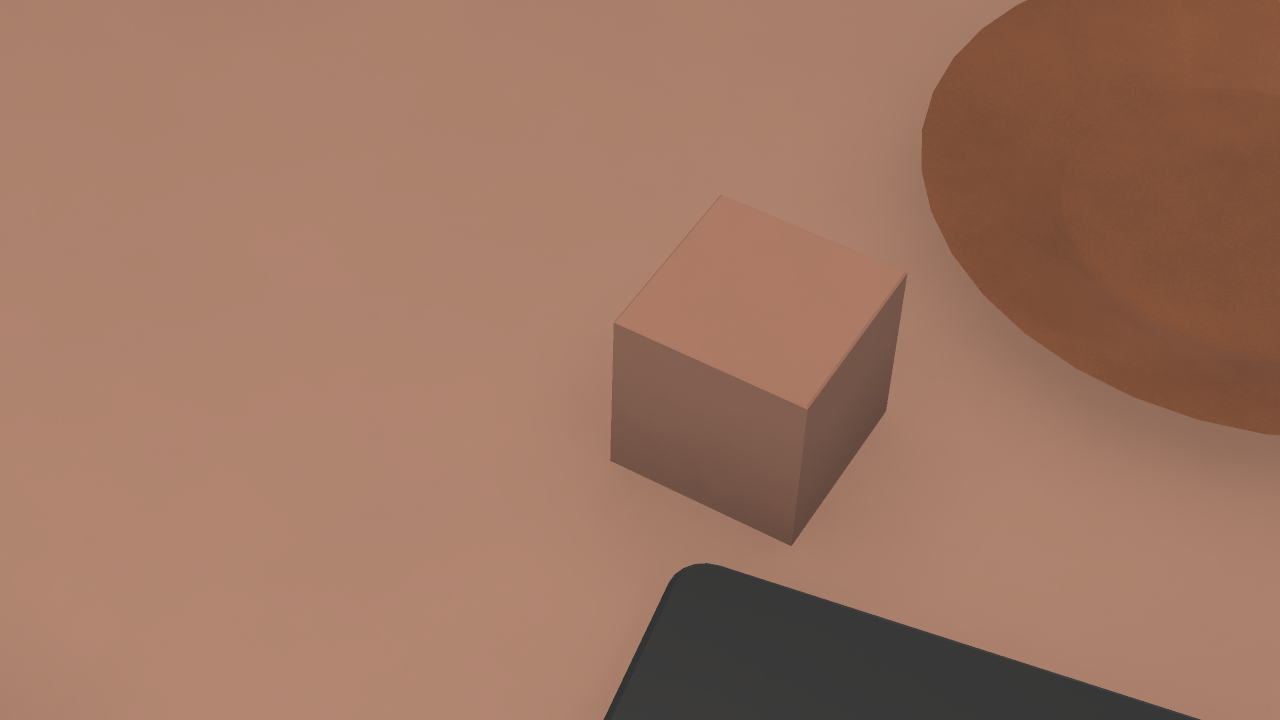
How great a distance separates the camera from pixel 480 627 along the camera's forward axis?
548 mm

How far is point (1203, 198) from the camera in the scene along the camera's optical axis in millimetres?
647

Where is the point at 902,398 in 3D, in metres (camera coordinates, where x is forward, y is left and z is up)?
(0.600, -0.067, -0.010)

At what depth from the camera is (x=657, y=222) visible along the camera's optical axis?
25.24 inches

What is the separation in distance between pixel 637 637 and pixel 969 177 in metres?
0.169

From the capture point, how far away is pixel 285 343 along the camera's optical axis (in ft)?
1.993

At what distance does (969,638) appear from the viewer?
55.0cm

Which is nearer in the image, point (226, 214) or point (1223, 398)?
point (1223, 398)

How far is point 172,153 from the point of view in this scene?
0.655 m

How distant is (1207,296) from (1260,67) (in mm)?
94

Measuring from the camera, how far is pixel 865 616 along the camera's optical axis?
539 mm

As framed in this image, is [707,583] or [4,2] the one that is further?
[4,2]

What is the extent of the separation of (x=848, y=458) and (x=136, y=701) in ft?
0.590

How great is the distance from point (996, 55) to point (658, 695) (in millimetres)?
237

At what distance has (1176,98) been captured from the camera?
67.5 cm

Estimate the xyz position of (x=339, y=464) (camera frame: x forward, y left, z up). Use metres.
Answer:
(0.581, 0.074, -0.026)

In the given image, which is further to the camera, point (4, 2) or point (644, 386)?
point (4, 2)

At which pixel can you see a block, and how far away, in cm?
(754, 367), 53.7 cm
